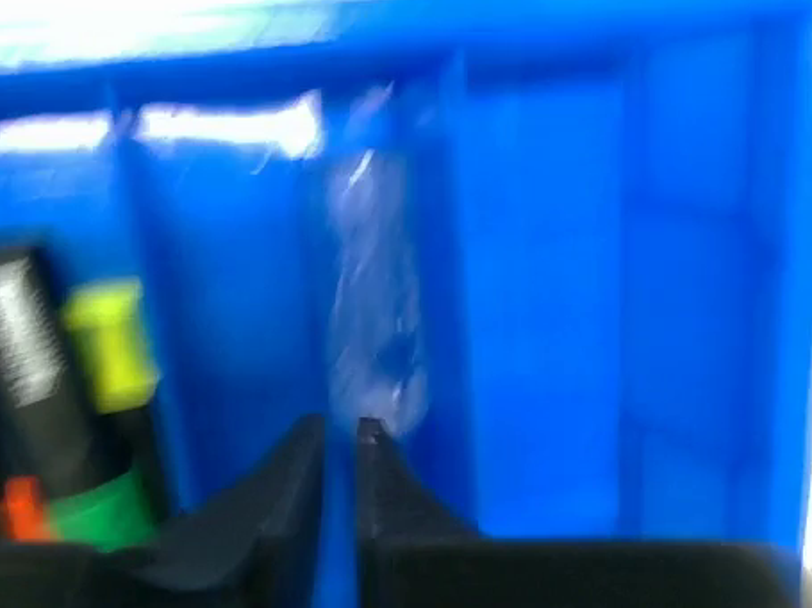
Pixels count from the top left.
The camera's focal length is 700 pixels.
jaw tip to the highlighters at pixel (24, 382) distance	9.9 cm
